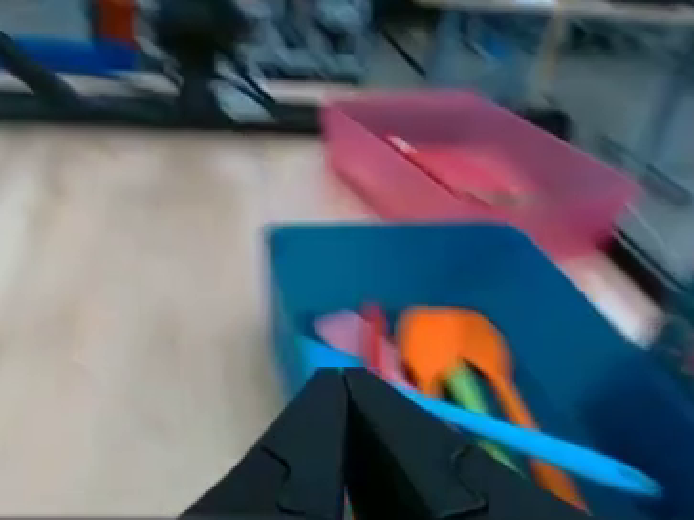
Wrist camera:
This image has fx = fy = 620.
- Which lies at a shorter distance from the camera: the point at (x=8, y=190) or the point at (x=564, y=281)?
- The point at (x=564, y=281)
- depth of the point at (x=672, y=218) relative to the point at (x=429, y=515), how much more
Report lengths in cm. No need to be exact.
- 282 cm
- depth from camera for the point at (x=100, y=276)
Report lengths in cm. No need to be exact.
- 44 cm
- Checking: how far is the point at (x=79, y=165) from my camera right now (cm)? No need to be exact.
- 58 cm
- Tell me the distance from the viewpoint to the point at (x=94, y=117). Report lengths in cm. No need to be exact.
- 65 cm
